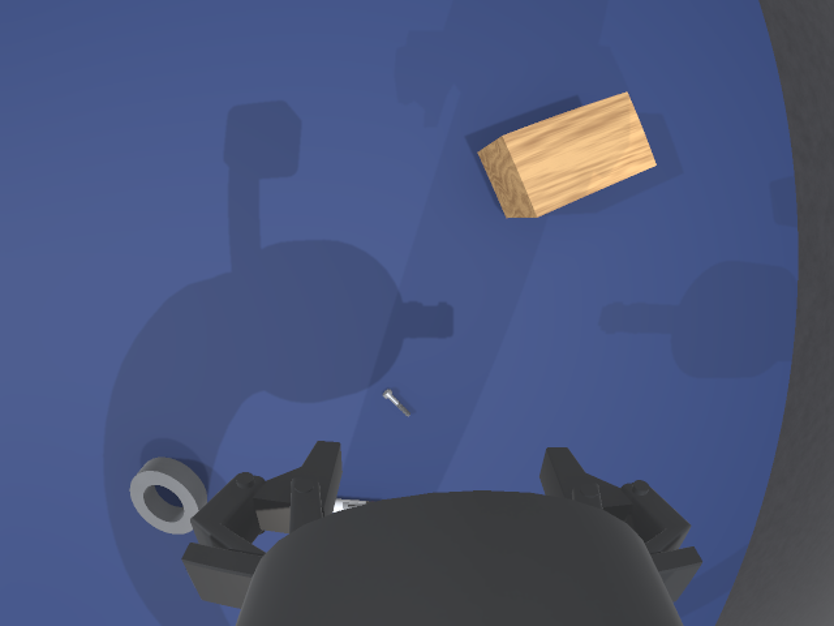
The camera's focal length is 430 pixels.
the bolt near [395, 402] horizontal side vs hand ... left
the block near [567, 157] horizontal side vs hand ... right
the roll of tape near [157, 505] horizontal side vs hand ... left
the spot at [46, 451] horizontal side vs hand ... left
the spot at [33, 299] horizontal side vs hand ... left
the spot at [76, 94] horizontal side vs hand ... left
